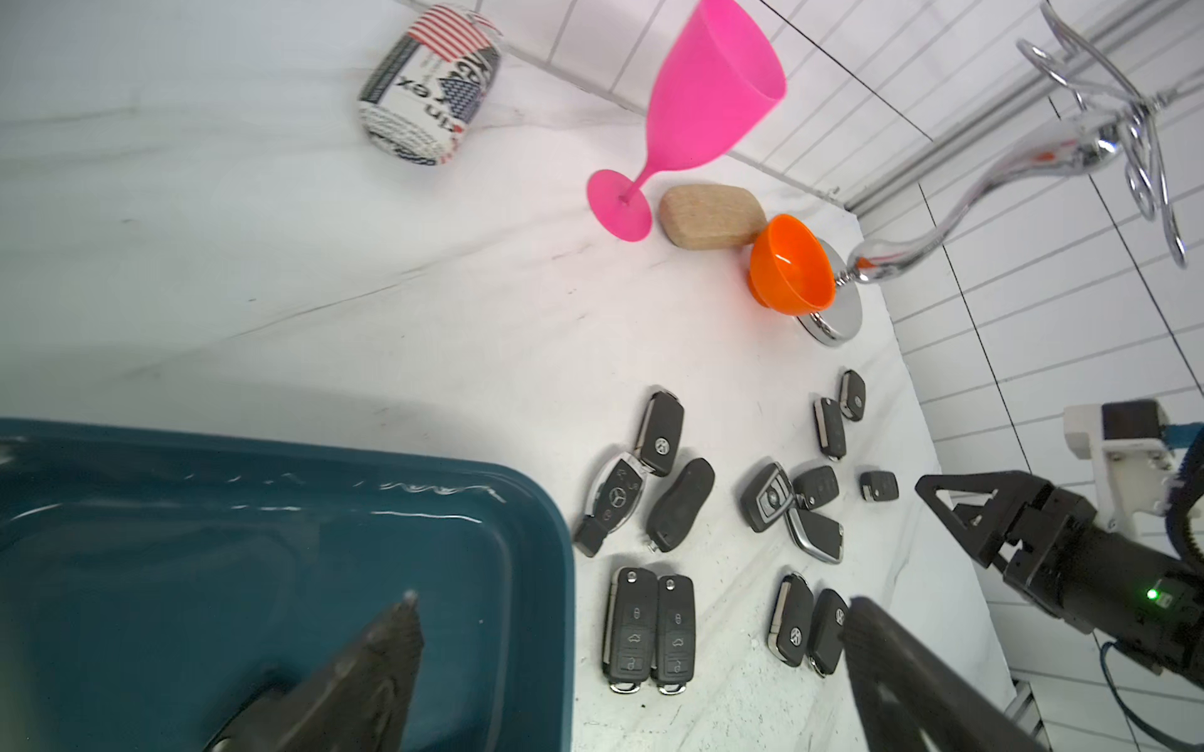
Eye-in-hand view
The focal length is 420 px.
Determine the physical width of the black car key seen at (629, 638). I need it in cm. 3.4
